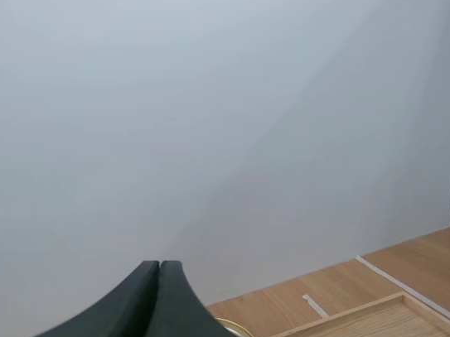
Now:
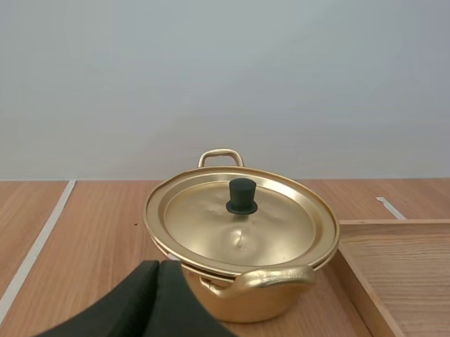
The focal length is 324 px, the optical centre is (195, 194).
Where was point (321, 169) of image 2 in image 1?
[258, 281]
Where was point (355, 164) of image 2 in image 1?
[281, 270]
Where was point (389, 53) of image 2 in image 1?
[274, 196]
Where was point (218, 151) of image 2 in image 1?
hidden
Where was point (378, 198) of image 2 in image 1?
[303, 296]
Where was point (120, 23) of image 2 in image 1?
[80, 232]
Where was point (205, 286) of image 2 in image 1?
out of view
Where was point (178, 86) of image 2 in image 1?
[132, 259]
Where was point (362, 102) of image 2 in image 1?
[269, 230]
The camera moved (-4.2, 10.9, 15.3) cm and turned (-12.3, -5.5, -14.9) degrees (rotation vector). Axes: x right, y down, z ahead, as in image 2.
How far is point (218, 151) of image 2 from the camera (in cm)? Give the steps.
Same point in image 1: hidden, so can't triangulate
Depth ≈ 36.7 cm
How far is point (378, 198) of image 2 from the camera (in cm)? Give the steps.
Same point in image 1: (303, 296)
Lens distortion: small
Corrected for the turn = (303, 296) rotated by (12.3, 5.5, 14.9) degrees = (311, 254)
Parallax in x = 311 - 378 = -67 px
Pixels from centre = 311 - 195 = 116 px
Depth = (focal length · move right - pixels from centre · move ahead) / parallax = (324 · (-4.2) - 116 · 15.3) / (-67) = (-1360.8 - 1774.8) / (-67) = -3135.6 / (-67) = 46.8 cm
